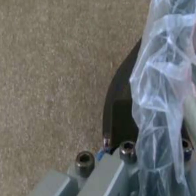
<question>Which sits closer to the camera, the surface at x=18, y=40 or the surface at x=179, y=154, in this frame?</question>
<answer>The surface at x=179, y=154</answer>
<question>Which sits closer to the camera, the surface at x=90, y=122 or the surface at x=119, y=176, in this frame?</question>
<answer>The surface at x=119, y=176</answer>
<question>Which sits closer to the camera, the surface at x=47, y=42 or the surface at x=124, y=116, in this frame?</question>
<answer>The surface at x=124, y=116</answer>
